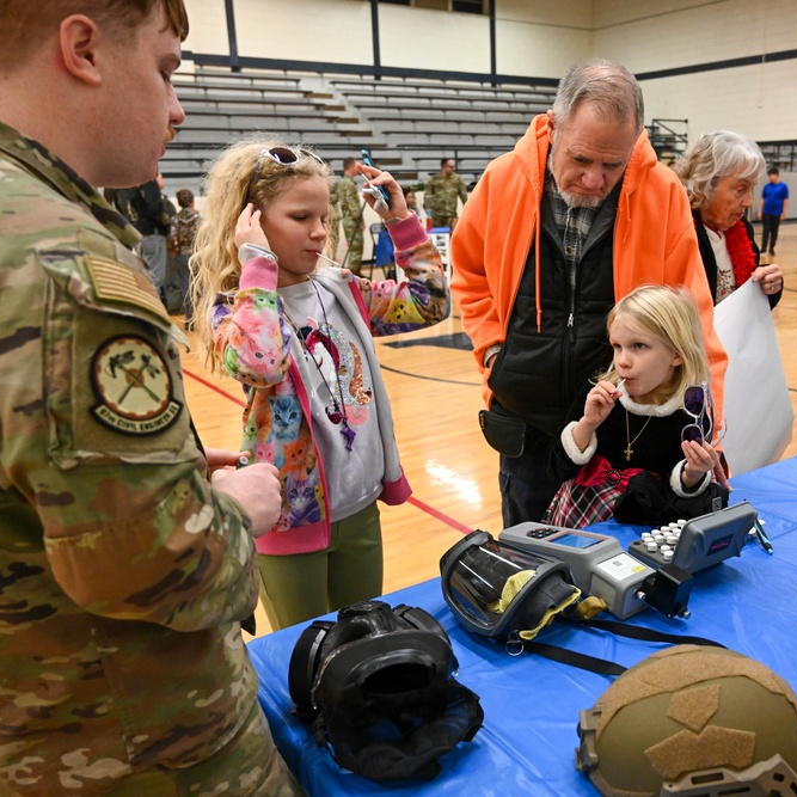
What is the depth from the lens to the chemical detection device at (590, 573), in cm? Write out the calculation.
Opposite edges: (504, 529), (685, 617)
Physical size parallel to the image plane ≈ 39.9 cm
Size in pixels = sqrt((685 - 504)^2 + (617 - 529)^2) = 201 px
Focal length ≈ 720 px
Depth = focal length * physical size / size in pixels = 720 * 39.9 / 201 = 142.9 cm
